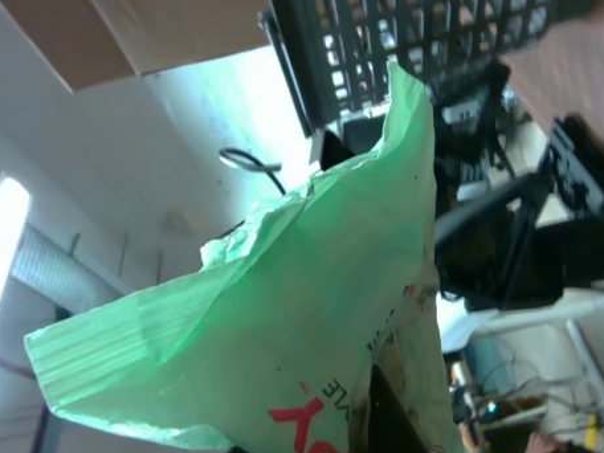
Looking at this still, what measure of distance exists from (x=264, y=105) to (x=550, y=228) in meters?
2.669

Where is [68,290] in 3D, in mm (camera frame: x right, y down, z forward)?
(-1370, 378, 2620)

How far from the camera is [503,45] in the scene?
37.6 cm

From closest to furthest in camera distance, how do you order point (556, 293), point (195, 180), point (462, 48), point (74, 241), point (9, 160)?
point (556, 293), point (462, 48), point (9, 160), point (74, 241), point (195, 180)

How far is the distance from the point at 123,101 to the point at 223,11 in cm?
215.8

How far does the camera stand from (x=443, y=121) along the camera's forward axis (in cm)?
28.9

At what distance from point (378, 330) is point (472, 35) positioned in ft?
1.168

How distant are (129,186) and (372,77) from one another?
118.39 inches

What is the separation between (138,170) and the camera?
3024 millimetres

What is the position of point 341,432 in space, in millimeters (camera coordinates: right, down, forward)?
(7, 37, 77)

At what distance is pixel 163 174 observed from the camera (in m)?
3.103

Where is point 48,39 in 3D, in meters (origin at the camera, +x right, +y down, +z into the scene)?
(-0.482, -0.358, 0.849)

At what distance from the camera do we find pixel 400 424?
6.4 centimetres

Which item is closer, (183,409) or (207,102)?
(183,409)

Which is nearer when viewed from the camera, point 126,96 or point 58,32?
point 58,32

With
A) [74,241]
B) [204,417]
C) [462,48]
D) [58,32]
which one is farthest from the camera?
[74,241]

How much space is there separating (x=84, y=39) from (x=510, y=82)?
30.71 inches

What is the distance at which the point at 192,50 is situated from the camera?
824 millimetres

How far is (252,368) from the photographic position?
0.253ft

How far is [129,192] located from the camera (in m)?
3.139

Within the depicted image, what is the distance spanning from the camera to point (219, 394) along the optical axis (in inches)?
2.93

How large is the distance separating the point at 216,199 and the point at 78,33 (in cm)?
255.2

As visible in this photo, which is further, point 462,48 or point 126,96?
point 126,96
